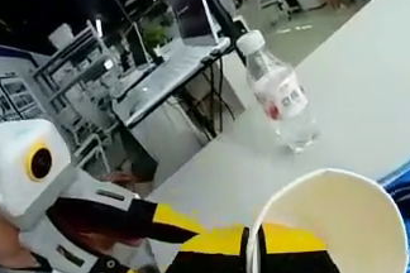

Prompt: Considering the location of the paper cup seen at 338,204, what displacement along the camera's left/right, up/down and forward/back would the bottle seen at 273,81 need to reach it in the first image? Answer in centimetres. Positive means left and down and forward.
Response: [-1, +7, -20]

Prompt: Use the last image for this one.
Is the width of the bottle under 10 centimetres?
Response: Yes.

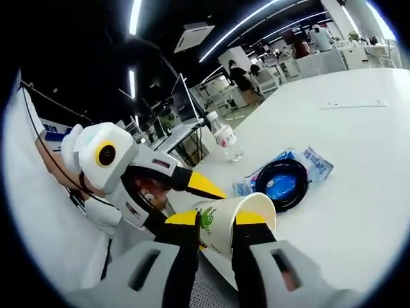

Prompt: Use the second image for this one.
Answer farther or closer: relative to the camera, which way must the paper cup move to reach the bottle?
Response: farther

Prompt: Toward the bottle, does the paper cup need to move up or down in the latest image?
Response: up

